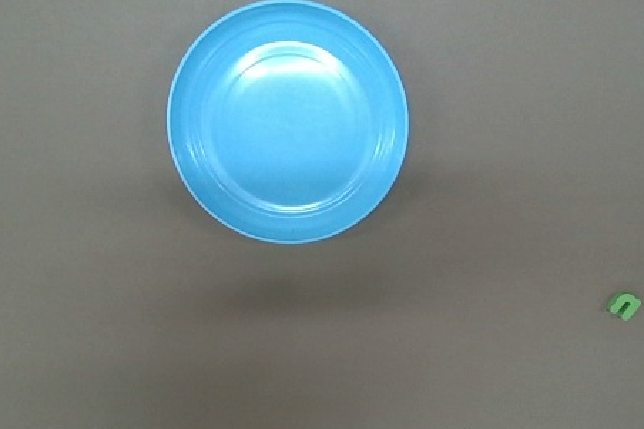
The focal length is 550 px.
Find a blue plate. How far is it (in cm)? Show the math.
Position in the image: (289, 109)
Opposite edges: (287, 0), (287, 243)
Span in pixels = 243 - 0 = 243 px
Physical span: about 19.7 cm
Distance from the camera = focal length * physical span / span in pixels = 550 * 19.7 / 243 = 44.6 cm
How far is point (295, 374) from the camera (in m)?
0.540
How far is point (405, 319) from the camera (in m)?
0.527
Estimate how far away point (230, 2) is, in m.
0.449
